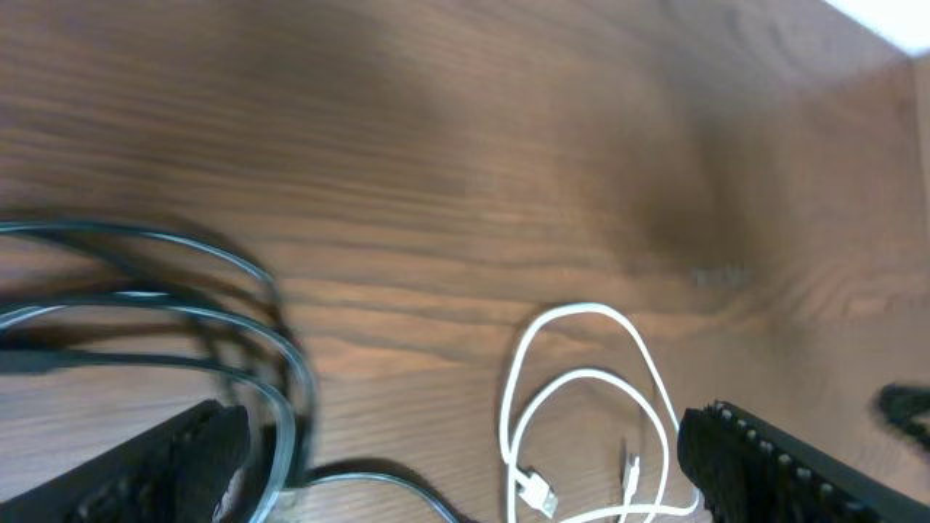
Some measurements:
Prompt: Where's the small white plug at (538, 494) relative to you, gripper frame, all three ways, in centimetres? No need to be exact. Write numbers in words.
Response: Four centimetres to the right, sixteen centimetres down and eleven centimetres forward.

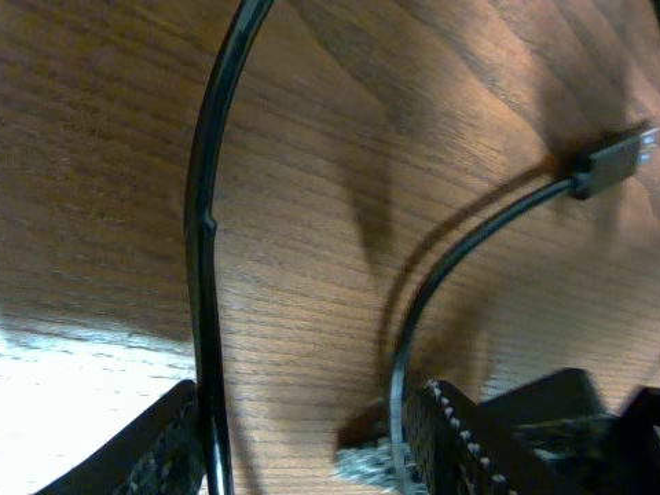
Prompt: Where's the plug relative to you, gripper frame, all three ways, in centimetres? No need to be exact. Write numbers in words.
Response: Ten centimetres to the right, three centimetres up and seven centimetres forward.

